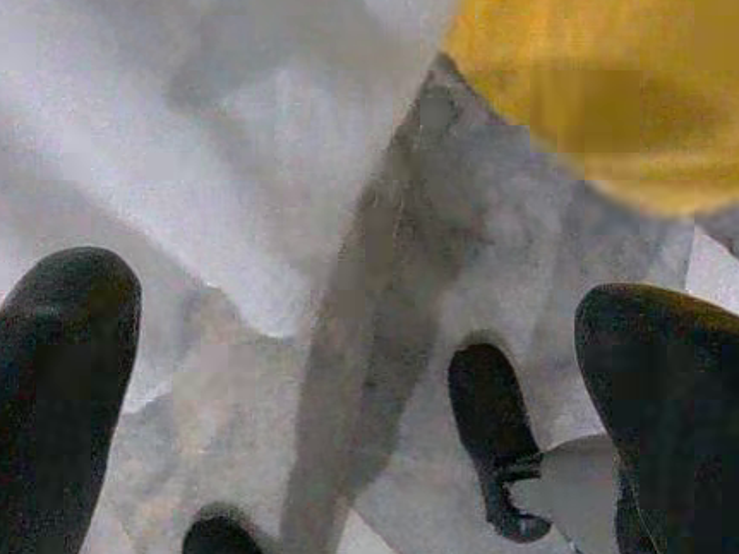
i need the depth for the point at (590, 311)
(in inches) 4 inches
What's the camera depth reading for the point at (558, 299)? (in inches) 27 inches
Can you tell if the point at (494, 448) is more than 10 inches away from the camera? Yep
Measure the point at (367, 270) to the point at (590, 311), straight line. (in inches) 22 inches
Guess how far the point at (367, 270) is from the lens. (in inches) 26 inches
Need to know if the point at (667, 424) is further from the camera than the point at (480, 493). Nope
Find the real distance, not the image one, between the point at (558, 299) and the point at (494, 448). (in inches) 6 inches
